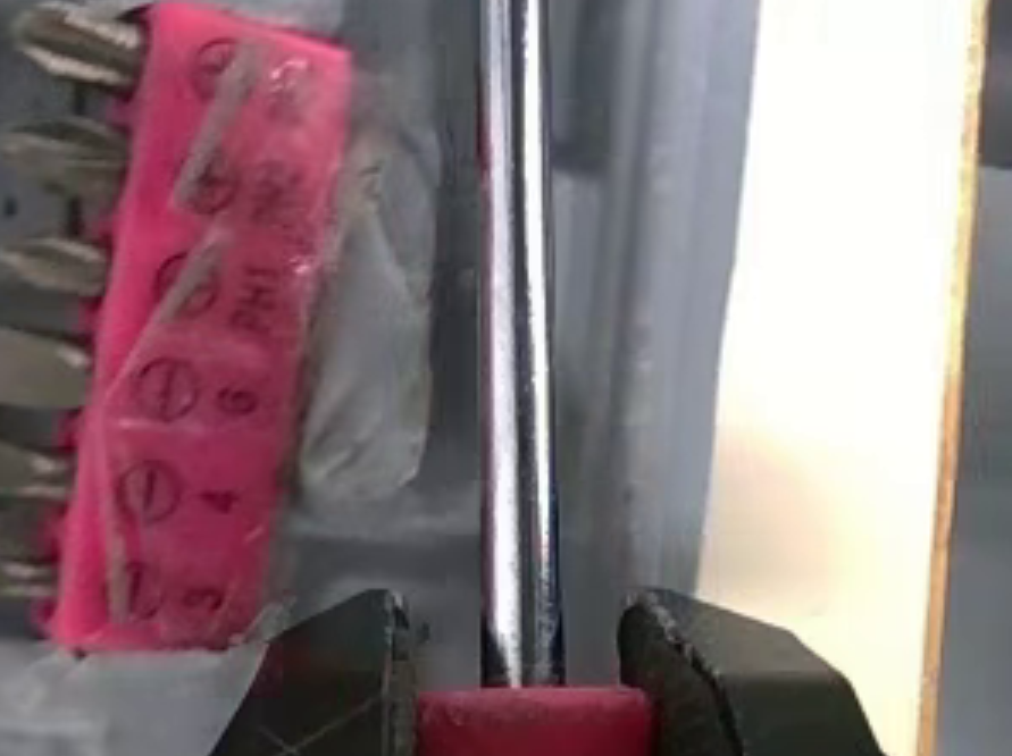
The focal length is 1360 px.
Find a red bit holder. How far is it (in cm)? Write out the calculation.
Position in the image: (195, 315)
Opposite edges: (146, 652), (257, 22)
Span in pixels = √((257 − 146)² + (652 − 22)²) = 640 px
True span ≈ 4.8 cm
Depth = focal length × true span ÷ span in pixels = 1360 × 4.8 ÷ 640 = 10.2 cm
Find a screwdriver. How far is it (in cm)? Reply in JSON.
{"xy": [502, 229], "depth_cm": 10.2}
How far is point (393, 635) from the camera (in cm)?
9.2
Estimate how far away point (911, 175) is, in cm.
13.2
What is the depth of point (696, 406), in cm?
11.0
